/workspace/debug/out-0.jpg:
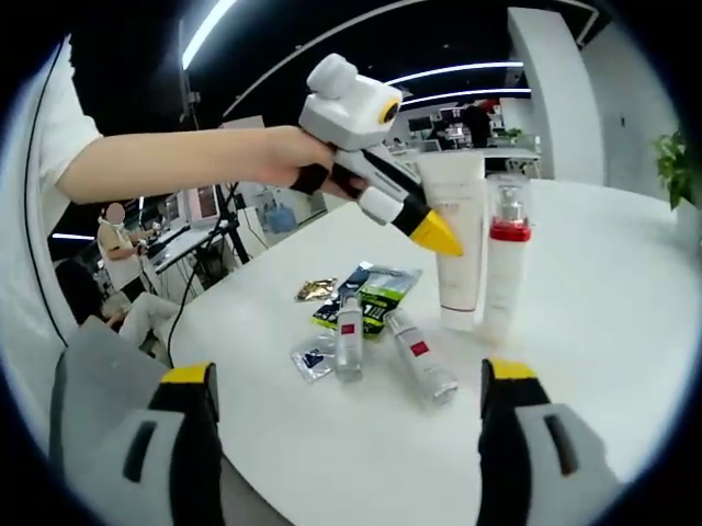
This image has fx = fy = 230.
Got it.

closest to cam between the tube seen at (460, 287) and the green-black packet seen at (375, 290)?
tube

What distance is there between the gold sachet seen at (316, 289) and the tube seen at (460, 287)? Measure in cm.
25.5

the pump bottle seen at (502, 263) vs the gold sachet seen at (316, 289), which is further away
gold sachet

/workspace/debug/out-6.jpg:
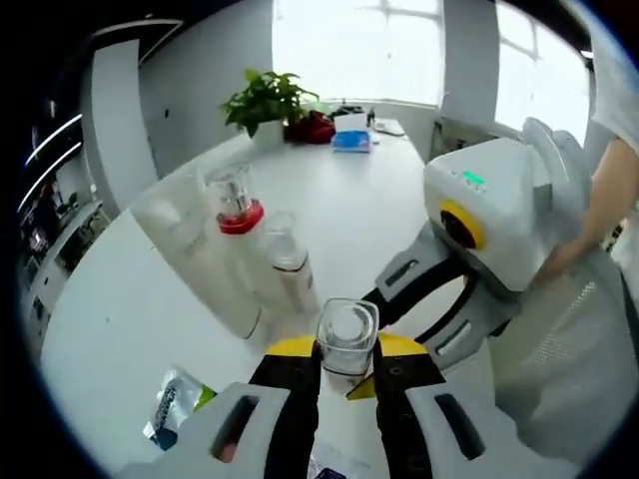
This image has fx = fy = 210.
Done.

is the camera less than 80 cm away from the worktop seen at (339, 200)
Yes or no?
yes

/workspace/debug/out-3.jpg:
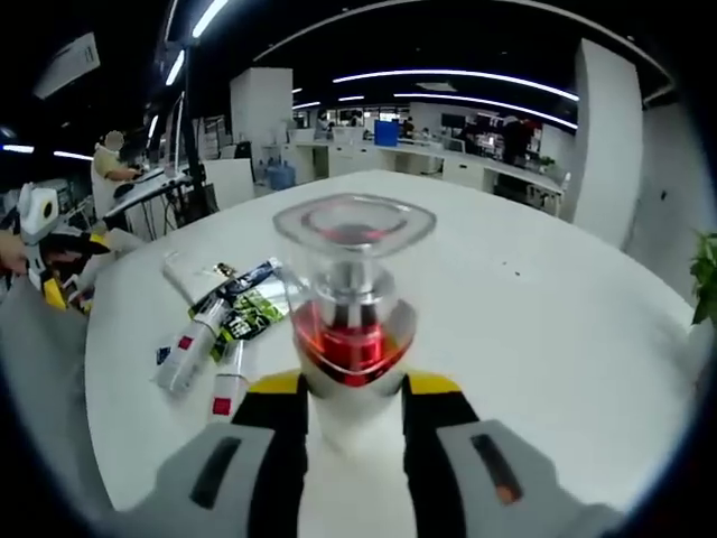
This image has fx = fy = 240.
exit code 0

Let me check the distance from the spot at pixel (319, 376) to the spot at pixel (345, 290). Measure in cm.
3.6

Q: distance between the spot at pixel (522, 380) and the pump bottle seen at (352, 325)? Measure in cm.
21.5

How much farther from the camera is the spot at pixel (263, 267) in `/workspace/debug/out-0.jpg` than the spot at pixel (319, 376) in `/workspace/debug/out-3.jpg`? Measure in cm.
48.4

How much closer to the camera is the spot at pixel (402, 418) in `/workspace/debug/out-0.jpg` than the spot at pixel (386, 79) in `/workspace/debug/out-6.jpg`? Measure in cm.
136.7

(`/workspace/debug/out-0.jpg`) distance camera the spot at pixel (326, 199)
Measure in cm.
314.5

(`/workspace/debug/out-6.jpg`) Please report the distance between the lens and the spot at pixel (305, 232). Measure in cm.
34.7

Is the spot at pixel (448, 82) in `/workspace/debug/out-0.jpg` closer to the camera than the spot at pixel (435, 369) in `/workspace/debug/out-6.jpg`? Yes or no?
no

